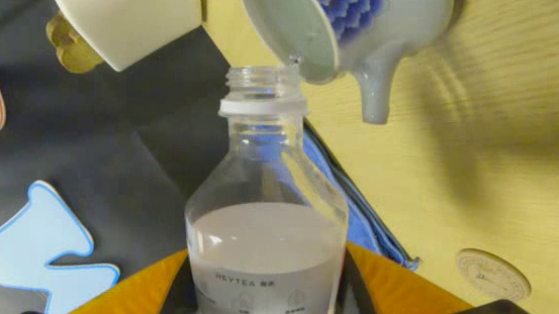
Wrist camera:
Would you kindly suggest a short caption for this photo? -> Clear bottle beneath a ceramic spouted vessel
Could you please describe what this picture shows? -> An open clear bottle holding cloudy liquid is seen in front of a dark sheet and a pale wood-grain surface, with ceramic ware, a blue item and a small round disc around it.
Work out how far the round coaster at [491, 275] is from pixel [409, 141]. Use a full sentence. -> The round coaster at [491, 275] and pixel [409, 141] are 18.9 centimeters apart.
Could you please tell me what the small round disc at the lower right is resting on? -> The pale wood-grain surface
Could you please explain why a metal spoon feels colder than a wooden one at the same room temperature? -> Metal conducts heat away from your hand faster than wood does.
